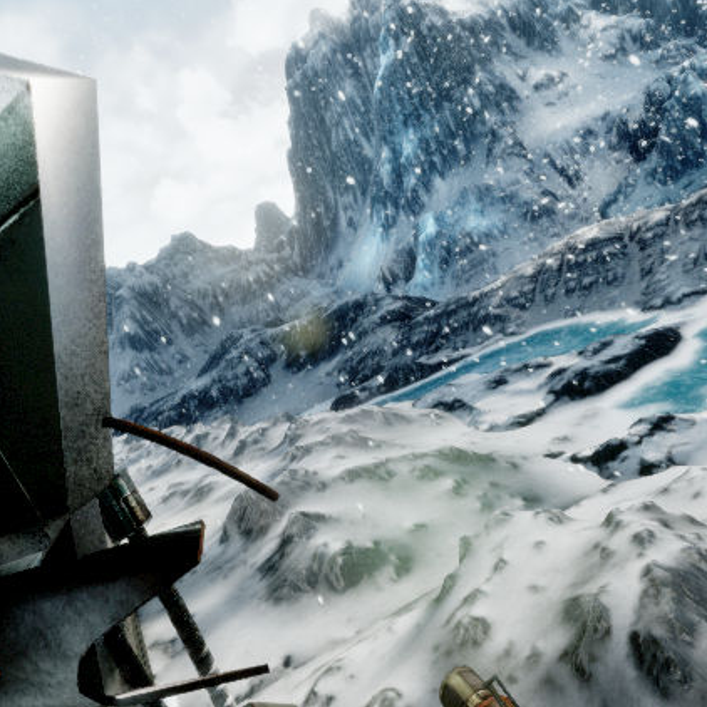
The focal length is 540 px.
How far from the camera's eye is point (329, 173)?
160ft

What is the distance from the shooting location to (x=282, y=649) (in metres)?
4.47

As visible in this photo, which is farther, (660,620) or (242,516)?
(242,516)

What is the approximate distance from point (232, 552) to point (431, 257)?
905 inches

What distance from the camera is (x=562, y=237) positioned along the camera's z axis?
2481cm

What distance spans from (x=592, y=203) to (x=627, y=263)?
14.0 m

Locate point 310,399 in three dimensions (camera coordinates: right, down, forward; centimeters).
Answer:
(-145, 157, 1783)

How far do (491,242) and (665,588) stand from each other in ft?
78.3

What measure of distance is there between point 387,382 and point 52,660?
45.3 feet

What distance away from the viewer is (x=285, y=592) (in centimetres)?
512

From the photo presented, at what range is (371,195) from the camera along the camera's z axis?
42.7m

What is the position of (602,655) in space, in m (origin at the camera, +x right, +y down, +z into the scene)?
(1.26, 1.54, 2.72)

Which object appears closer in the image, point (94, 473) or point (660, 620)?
point (94, 473)

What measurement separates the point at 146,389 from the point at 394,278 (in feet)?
55.6

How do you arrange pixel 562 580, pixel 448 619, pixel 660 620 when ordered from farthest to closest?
pixel 448 619
pixel 562 580
pixel 660 620

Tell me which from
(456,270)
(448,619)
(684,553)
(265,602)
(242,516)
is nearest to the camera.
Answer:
(684,553)

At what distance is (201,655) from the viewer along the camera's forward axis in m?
1.28

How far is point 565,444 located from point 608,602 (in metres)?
4.60

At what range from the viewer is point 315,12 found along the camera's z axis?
50.3 metres

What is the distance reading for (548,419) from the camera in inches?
336

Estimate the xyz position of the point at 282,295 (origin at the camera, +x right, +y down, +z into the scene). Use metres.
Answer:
(-4.98, -3.94, 37.08)

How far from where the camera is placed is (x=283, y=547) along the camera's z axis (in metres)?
5.72

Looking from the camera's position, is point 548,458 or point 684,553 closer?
point 684,553
